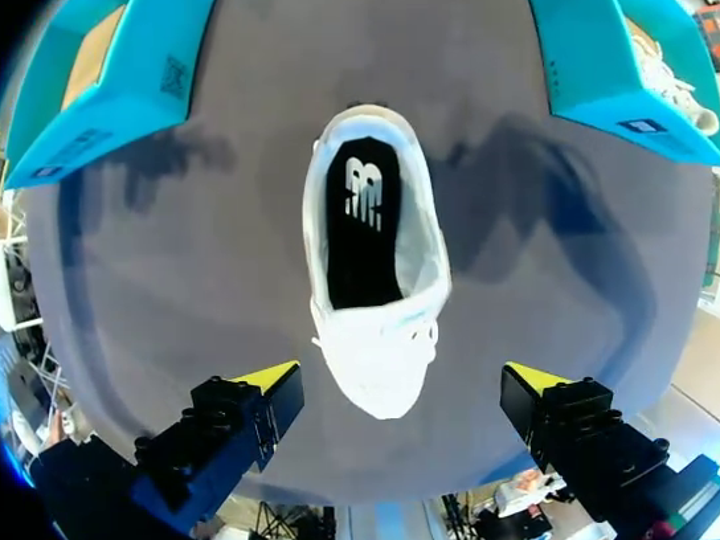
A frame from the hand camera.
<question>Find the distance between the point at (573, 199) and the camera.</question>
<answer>The camera is 25.4 cm from the point at (573, 199).</answer>
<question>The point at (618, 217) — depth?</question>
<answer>About 25.9 cm.</answer>
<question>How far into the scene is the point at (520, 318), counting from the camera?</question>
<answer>29.3 cm, roughly.</answer>
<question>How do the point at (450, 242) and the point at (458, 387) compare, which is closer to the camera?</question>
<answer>It looks like the point at (450, 242) is nearer.</answer>
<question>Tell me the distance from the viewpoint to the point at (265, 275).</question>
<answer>That's 27.6 cm.</answer>
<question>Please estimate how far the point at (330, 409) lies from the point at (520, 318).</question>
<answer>26.3 cm</answer>
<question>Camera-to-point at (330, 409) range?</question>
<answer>Depth: 32.1 cm.</answer>
